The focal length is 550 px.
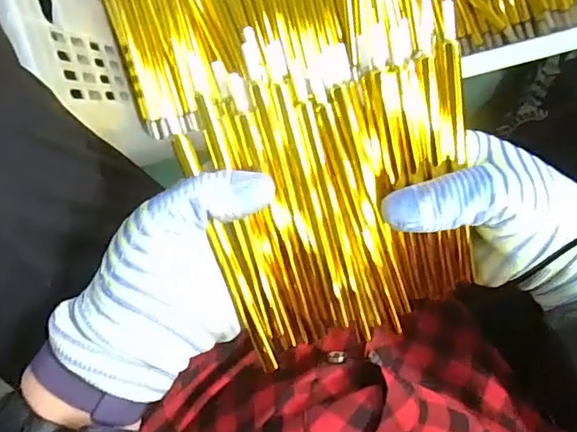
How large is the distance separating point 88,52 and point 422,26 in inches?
13.23

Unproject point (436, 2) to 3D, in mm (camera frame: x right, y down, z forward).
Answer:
(155, -225, 561)

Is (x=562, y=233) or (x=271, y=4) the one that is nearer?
(x=562, y=233)

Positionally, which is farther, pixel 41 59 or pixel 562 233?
pixel 41 59

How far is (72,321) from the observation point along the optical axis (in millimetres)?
284

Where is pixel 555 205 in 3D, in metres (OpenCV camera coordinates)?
(0.138, -0.006, 0.278)

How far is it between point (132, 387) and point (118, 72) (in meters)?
0.380

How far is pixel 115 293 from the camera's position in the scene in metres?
0.273

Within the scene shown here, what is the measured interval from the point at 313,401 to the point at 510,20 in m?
0.434

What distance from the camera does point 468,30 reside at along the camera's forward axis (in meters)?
0.556

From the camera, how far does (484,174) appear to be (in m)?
0.277

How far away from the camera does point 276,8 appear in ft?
1.901

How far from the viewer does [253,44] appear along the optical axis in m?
0.279

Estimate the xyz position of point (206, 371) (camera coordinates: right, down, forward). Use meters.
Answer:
(-0.052, 0.101, 0.373)

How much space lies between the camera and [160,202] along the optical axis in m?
0.265

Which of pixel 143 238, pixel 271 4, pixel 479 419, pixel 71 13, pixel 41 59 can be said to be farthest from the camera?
pixel 271 4

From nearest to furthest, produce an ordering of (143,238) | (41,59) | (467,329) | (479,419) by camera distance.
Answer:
(143,238)
(479,419)
(467,329)
(41,59)

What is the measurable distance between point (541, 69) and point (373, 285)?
1.475ft

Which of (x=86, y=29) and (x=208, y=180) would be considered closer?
(x=208, y=180)

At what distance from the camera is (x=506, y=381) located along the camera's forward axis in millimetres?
365

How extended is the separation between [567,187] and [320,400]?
0.618 ft

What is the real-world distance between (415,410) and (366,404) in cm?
2.7

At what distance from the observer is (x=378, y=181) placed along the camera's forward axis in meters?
0.299
